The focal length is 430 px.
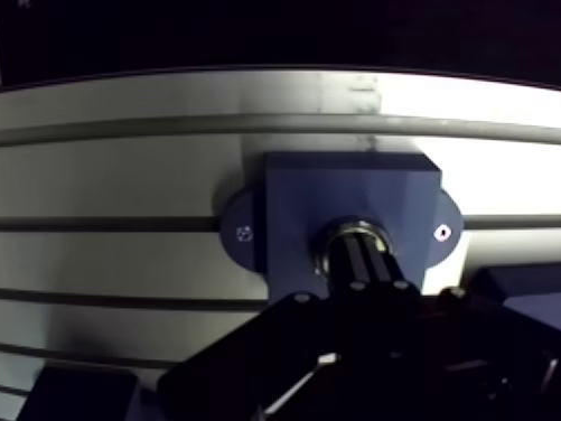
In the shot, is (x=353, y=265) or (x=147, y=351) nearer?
(x=353, y=265)

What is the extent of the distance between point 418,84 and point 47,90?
173 mm

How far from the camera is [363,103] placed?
184 millimetres

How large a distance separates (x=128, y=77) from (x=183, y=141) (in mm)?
39

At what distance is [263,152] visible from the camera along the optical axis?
0.635 ft

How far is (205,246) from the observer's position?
21.5 centimetres

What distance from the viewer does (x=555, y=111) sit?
0.600 ft

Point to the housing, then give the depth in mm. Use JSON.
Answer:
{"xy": [304, 190], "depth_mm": 175}

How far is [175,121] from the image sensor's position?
0.193 m

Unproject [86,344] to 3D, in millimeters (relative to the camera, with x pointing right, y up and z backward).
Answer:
(-124, -85, -246)

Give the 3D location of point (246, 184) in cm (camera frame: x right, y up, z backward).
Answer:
(-1.6, 1.2, -20.0)

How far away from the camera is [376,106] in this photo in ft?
0.606

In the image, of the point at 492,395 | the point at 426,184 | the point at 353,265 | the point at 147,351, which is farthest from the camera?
the point at 147,351

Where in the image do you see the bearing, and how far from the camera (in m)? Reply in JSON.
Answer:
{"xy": [352, 228], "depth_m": 0.178}

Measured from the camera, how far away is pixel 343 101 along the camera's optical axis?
184 mm

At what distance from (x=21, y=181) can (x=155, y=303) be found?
0.335 feet

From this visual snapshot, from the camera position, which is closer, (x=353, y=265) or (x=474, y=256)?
(x=353, y=265)

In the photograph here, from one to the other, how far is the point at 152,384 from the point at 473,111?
0.824 feet

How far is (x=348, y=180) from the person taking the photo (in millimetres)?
174
